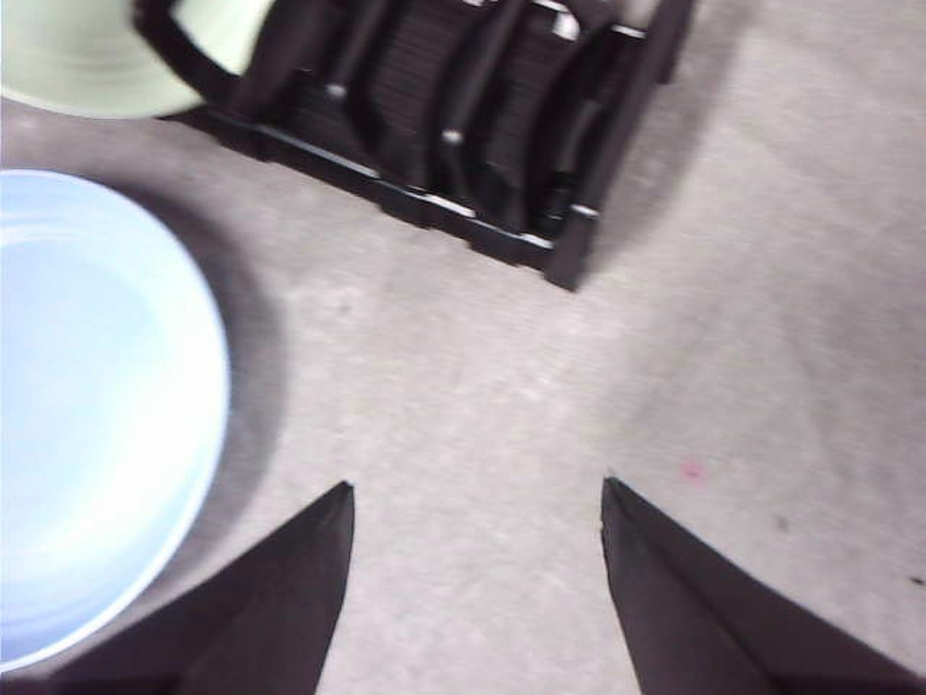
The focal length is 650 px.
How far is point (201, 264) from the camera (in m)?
0.292
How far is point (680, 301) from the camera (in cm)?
27.4
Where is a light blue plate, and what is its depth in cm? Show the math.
Location: (113, 368)
Opposite edges: (114, 193), (114, 616)
Size in the image = 616 - 193 = 423 px
Real size ~ 16.6 cm
Depth = focal length * real size / size in the image = 650 * 16.6 / 423 = 25.5 cm
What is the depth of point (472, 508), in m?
0.263
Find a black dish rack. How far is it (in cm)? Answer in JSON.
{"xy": [483, 119], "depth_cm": 22.6}
